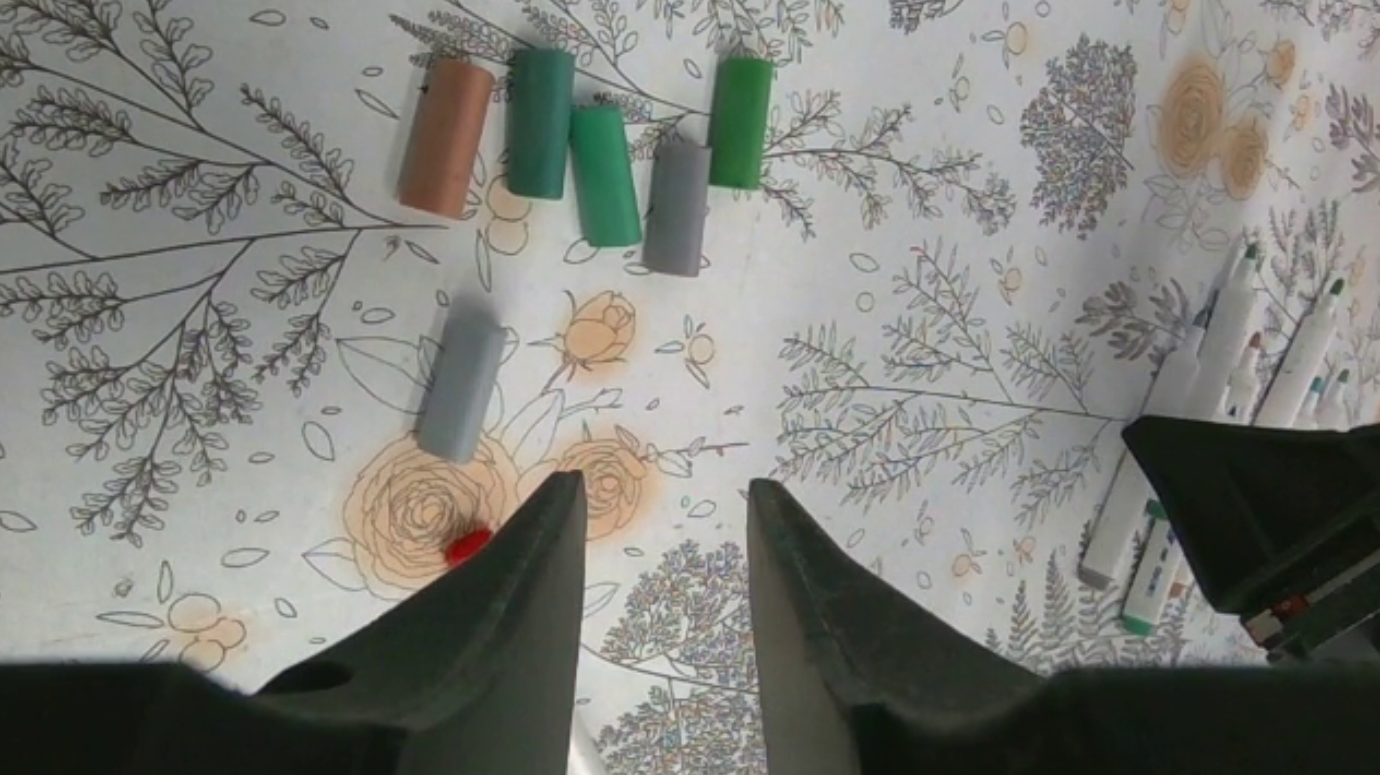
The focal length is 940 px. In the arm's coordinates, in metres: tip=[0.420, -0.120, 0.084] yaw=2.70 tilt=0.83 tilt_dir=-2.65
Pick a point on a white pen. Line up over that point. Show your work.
White pen: at (1302, 363)
Spot straight below the gripper: (491, 393)
Gap right in the image ≈ 0.355 m
Gap up in the image ≈ -0.035 m, after correcting for the viewing angle (in raw pixels, the point is above the landing spot)
Image right, in the arm's axes = (cos(yaw), sin(yaw)) = (cos(2.70), sin(2.70)) = (-0.904, 0.427)
Image up, in the arm's axes = (-sin(yaw), cos(yaw)) = (-0.427, -0.904)
Move = gap right * image right + gap up * image up = 0.355 * (-0.904, 0.427) + (-0.035) * (-0.427, -0.904) = (-0.306, 0.183) m
Target = tip + move = (0.420, -0.120) + (-0.306, 0.183) = (0.114, 0.063) m
Length of the move = sqrt((-0.306)^2 + 0.183^2) = 0.357 m
Lined up before moving (within 0.02 m)? 0.357 >= 0.02, so no
